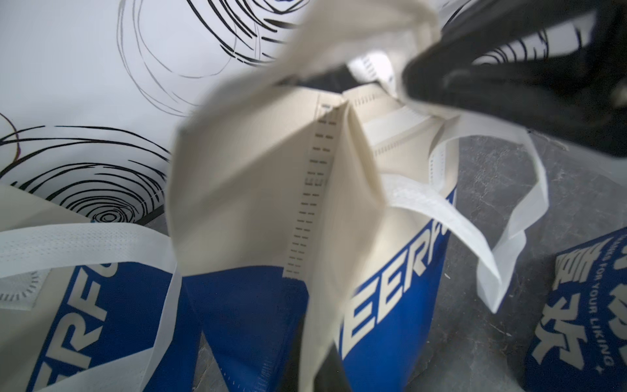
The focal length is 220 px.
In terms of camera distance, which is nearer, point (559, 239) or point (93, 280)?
point (93, 280)

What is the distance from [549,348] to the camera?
0.773 ft

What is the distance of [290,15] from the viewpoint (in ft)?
1.244

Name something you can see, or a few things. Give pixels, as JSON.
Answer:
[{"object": "bag", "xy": [258, 177]}]

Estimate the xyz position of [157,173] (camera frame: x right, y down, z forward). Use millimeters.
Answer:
(-282, -43, 399)

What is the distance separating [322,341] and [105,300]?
0.183m

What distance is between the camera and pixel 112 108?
305 millimetres

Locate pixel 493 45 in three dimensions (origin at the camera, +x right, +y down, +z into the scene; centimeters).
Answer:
(5.8, -4.6, 6.9)

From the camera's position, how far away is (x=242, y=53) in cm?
36.9

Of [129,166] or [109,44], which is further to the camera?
[129,166]

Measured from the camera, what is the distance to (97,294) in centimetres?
15.7

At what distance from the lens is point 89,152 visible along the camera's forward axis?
0.320 metres

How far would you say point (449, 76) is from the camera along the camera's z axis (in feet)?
0.269

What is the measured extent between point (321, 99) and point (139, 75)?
0.360 metres

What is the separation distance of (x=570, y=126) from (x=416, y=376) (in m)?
0.305

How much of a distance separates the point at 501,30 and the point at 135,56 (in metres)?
0.385

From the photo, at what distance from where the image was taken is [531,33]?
0.063 metres

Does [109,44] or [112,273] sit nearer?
[112,273]
